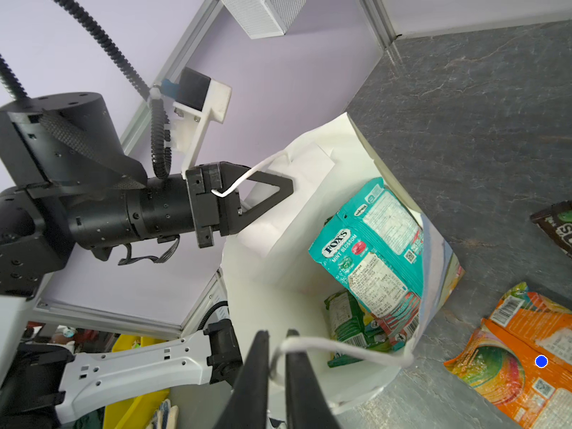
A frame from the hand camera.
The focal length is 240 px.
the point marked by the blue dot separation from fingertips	31.2 centimetres
